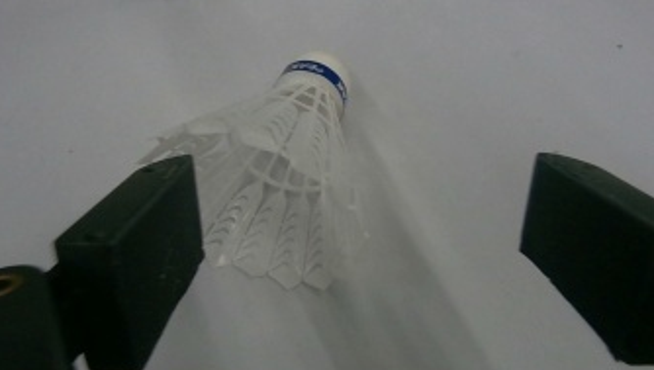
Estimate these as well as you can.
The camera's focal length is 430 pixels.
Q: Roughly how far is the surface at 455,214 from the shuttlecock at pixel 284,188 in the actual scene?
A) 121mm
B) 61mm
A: B
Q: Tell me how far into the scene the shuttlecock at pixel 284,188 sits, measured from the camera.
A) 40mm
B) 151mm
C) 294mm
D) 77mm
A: B
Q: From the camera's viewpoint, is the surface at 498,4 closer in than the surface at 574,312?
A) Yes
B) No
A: B
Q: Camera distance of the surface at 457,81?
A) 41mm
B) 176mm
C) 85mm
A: B
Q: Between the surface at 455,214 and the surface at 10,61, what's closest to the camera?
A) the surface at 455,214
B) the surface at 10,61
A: A
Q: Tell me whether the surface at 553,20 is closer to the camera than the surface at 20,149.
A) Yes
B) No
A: B
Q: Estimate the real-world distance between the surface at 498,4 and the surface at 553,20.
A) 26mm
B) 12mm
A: A
